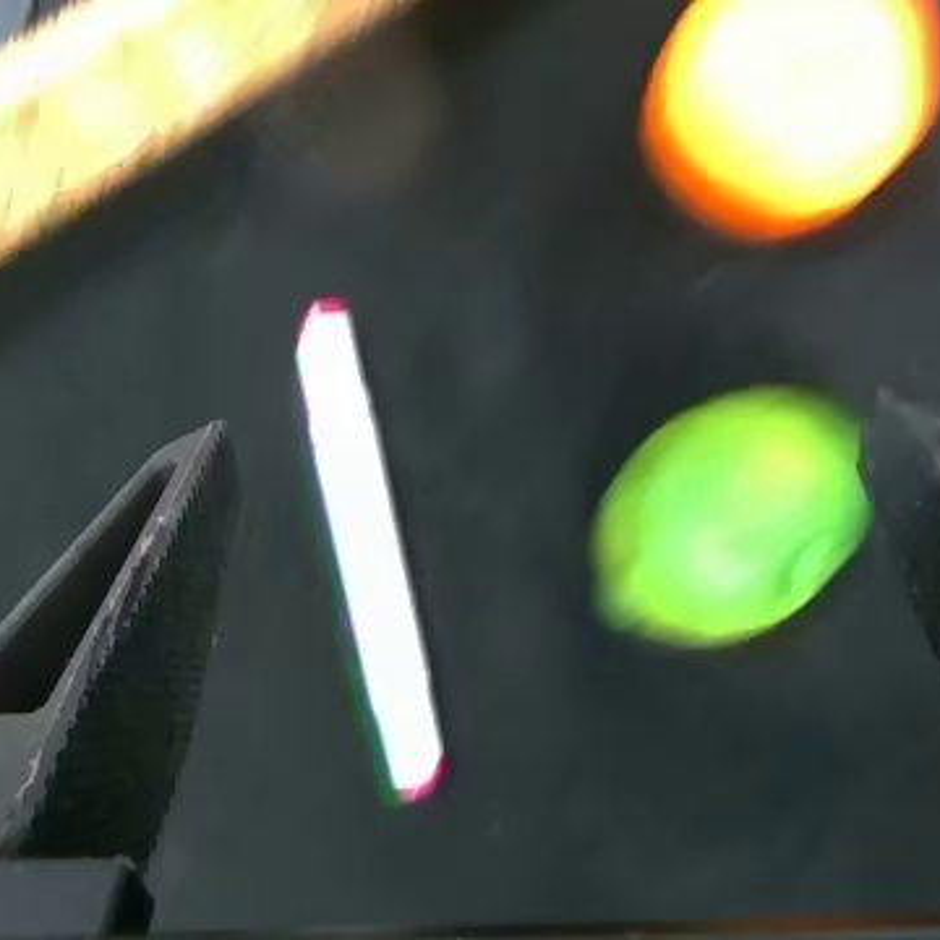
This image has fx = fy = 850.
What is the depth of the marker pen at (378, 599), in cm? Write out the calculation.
Actual size ≈ 16.5 cm
Edges: (315, 302), (421, 800)
Apparent size = √((421 − 315)² + (800 − 302)²) = 509 px
Depth = focal length × actual size / apparent size = 850 × 16.5 / 509 = 27.6 cm
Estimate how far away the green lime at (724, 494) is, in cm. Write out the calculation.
Actual size ≈ 6.6 cm
Edges: (711, 399), (745, 639)
Apparent size = √((745 − 711)² + (639 − 399)²) = 242 px
Depth = focal length × actual size / apparent size = 850 × 6.6 / 242 = 23.2 cm
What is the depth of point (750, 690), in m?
0.269
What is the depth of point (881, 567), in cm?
27.0
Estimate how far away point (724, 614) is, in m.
0.225
